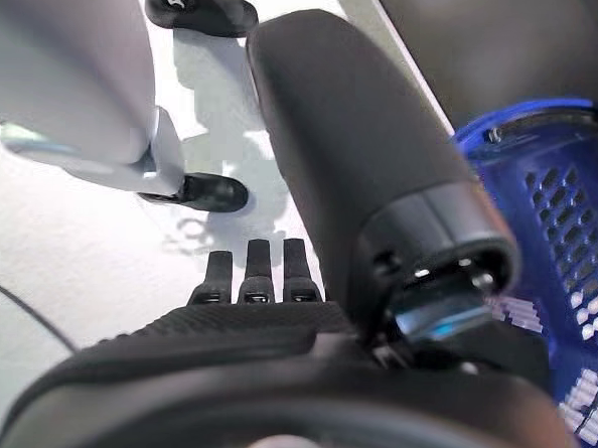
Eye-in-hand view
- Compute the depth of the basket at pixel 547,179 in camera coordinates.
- About 39.6 cm.
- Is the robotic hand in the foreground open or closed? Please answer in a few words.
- It appears open.
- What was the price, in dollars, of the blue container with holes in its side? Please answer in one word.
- Unknown
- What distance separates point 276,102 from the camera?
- About 7.4 cm.
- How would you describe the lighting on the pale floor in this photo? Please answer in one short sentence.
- The pale floor is brightly lit and appears washed out in places.
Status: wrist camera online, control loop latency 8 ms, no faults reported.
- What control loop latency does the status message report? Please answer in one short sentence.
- The reported control loop latency is 8 ms.
